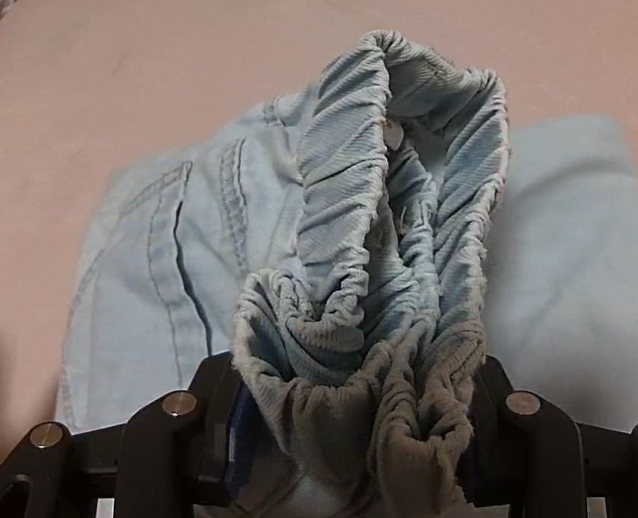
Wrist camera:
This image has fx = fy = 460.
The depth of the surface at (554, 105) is 19.8 centimetres.
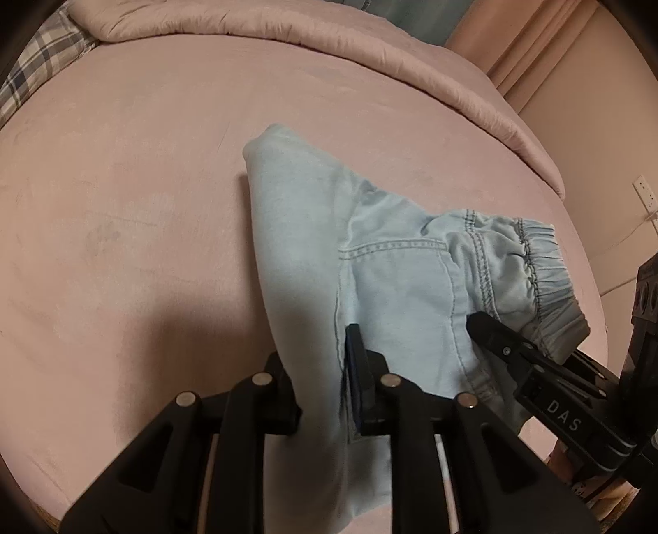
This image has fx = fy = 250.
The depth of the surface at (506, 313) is 13.0 centimetres.
